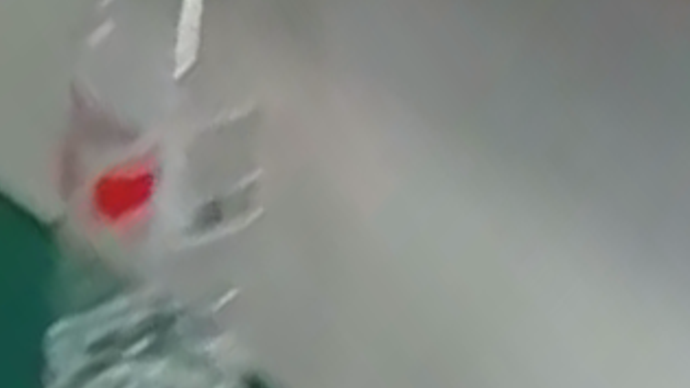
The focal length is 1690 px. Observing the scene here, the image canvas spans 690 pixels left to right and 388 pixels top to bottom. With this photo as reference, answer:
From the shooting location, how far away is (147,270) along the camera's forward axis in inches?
21.14

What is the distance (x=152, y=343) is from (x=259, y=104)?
0.120 metres

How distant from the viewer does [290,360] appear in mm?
602

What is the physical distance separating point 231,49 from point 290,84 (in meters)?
0.031

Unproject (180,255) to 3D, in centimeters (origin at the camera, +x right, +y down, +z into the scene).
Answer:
(-5.3, 2.0, 54.3)

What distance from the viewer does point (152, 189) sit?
51.9 centimetres

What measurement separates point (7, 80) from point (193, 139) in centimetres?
81.9

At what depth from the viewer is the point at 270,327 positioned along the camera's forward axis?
58.9 centimetres

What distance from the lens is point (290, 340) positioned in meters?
0.598

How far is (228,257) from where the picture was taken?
1.837 feet

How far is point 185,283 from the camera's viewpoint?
1.811 feet

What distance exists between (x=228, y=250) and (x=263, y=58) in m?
0.069

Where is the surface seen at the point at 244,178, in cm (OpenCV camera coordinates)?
(-3.2, -0.5, 54.4)

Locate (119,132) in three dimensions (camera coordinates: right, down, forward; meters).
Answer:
(-0.070, -0.019, 0.524)

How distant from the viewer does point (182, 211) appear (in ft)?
1.746

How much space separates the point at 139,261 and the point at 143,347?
8.5 cm

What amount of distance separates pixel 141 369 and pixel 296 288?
2.75 inches

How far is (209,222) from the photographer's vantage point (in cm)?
54.5
